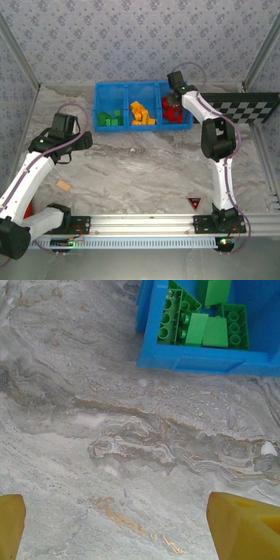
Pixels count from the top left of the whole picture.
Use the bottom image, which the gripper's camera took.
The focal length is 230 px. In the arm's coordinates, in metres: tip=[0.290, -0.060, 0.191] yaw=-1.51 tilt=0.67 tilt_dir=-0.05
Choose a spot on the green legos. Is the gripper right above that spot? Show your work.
Green legos: at (202, 323)
Where the gripper would land: (102, 484)
Offset right in the picture ≈ 0.109 m
Offset up in the picture ≈ 0.173 m
Picture right, in the arm's axes = (cos(yaw), sin(yaw)) = (cos(-1.51), sin(-1.51)) = (0.061, -0.998)
Picture up, in the arm's axes = (-sin(yaw), cos(yaw)) = (0.998, 0.061)
Move = offset right × picture right + offset up × picture up = 0.109 × (0.061, -0.998) + 0.173 × (0.998, 0.061) = (0.179, -0.098) m
Goal = tip + move = (0.290, -0.060) + (0.179, -0.098) = (0.469, -0.158) m
Length of the move = √(0.179² + (-0.098)²) = 0.204 m
Lined up (within 0.02 m)? 0.204 ≥ 0.02, so no
